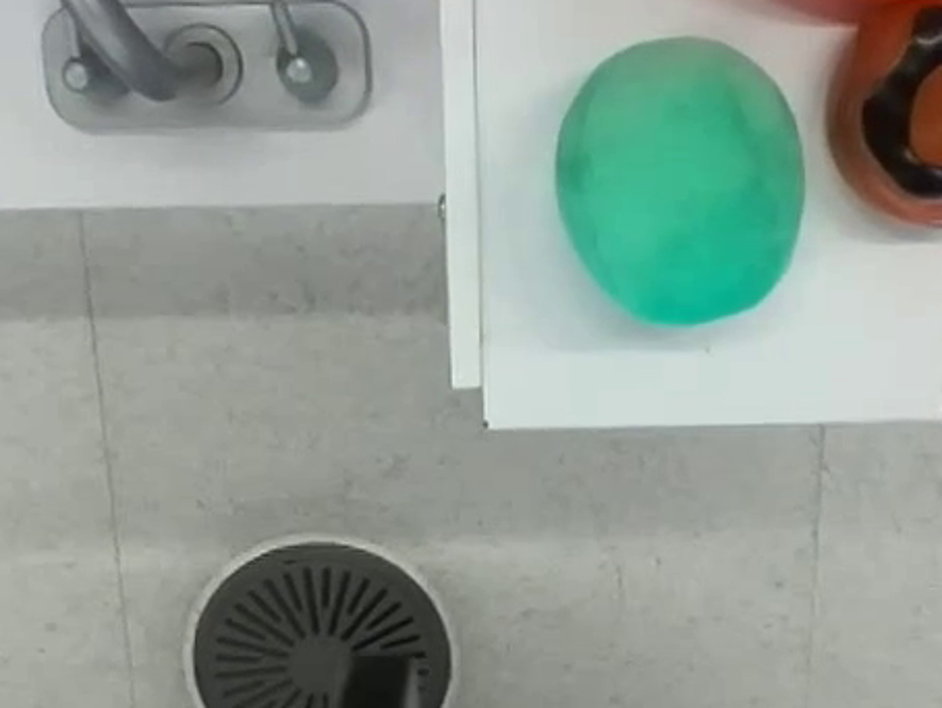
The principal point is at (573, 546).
- Write the position of the faucet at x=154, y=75 relative to the camera as x, y, z, in cm, using the axes x forward, y left, z up.
= 61.3, 16.4, 18.7
- xyz of the round green ball relative to the camera, in cm, axes x forward, y left, z up.
= 35.4, -2.8, 9.0
